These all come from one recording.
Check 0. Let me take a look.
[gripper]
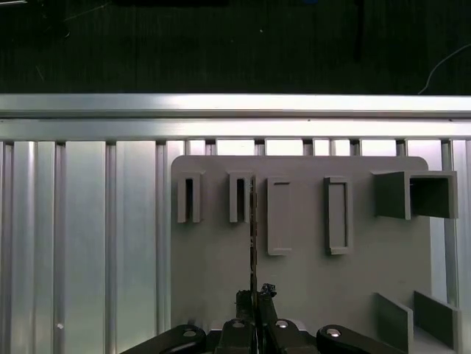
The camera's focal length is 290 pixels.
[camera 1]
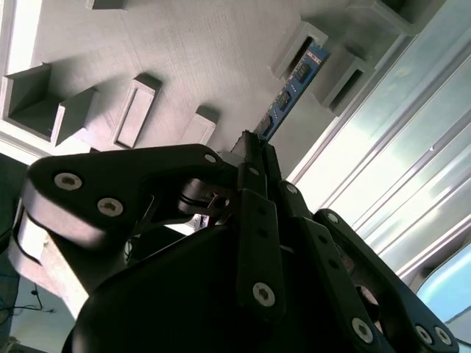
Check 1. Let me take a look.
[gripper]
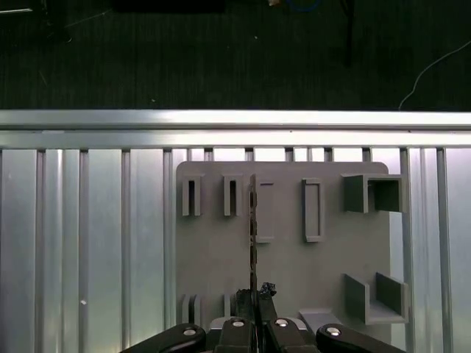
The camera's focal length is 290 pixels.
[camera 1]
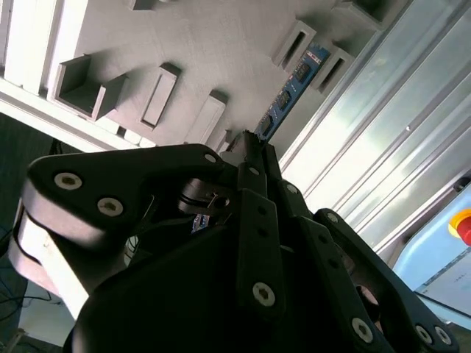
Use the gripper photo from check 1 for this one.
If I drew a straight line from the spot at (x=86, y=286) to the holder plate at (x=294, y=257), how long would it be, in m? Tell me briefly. My estimate is 0.199 meters.
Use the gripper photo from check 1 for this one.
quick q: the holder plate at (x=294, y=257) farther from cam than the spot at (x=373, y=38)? No.
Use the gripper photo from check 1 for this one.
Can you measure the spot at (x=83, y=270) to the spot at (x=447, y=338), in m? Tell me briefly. My estimate is 0.367 meters.
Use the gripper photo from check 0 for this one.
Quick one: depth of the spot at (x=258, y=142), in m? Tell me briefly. Somewhere near 0.239 meters.
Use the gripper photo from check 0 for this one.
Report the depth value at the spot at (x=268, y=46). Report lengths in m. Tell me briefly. The depth is 1.066 meters.
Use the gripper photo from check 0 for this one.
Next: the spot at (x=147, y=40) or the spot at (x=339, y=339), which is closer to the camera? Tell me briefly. The spot at (x=339, y=339), I think.
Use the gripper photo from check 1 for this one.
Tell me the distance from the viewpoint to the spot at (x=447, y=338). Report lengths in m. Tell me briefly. Somewhere near 0.293 meters.
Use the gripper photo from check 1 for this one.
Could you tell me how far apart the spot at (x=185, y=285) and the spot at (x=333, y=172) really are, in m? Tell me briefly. Roughly 0.178 meters.
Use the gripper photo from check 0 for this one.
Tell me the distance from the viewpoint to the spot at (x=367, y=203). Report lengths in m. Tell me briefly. About 0.233 meters from the camera.
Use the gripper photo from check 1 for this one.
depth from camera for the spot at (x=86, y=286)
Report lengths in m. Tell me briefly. Around 0.273 meters.
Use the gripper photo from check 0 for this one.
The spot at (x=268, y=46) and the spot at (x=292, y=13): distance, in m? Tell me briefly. I'd say 0.158 meters.
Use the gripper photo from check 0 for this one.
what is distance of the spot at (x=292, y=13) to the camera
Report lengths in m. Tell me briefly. 1.076 meters from the camera.
